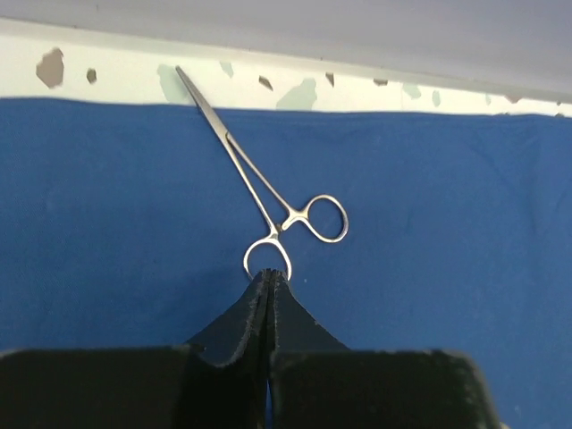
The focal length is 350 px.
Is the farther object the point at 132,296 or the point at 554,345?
the point at 554,345

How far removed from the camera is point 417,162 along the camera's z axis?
223 millimetres

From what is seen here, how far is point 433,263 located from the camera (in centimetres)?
21.6

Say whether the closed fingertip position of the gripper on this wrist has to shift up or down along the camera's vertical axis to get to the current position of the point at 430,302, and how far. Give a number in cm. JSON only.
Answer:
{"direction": "down", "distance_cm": 2.8}

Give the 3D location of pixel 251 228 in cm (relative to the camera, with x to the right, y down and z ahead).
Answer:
(-2.1, 0.6, 18.6)

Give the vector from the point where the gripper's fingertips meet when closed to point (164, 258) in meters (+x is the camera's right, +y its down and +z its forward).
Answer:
(-0.055, -0.004, 0.023)

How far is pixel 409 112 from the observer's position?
0.230m

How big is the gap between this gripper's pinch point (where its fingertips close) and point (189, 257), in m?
0.051

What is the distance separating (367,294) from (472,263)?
79 millimetres

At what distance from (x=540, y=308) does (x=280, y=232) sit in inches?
7.55

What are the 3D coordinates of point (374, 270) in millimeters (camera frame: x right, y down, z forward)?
(48, 31, 204)

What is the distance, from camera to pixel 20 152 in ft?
0.521

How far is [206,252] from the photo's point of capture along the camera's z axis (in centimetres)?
17.7

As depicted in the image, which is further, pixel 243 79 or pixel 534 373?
pixel 534 373

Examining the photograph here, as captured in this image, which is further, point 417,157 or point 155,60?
point 417,157

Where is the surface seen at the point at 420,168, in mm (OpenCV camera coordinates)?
(83, -31, 223)

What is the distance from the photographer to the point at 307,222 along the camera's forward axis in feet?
0.635

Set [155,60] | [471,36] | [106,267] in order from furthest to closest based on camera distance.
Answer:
[471,36] > [155,60] > [106,267]

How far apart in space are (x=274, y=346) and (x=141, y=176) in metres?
0.131

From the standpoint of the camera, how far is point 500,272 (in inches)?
9.09

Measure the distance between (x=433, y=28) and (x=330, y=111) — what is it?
82mm

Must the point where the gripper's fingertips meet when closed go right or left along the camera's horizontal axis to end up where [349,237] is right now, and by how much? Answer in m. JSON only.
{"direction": "right", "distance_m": 0.041}

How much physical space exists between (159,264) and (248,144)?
7.8 centimetres

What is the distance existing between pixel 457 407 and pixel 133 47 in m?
0.214

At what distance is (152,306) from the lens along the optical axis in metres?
0.166

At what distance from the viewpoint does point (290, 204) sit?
194 millimetres

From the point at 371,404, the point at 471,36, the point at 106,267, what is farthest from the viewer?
the point at 471,36
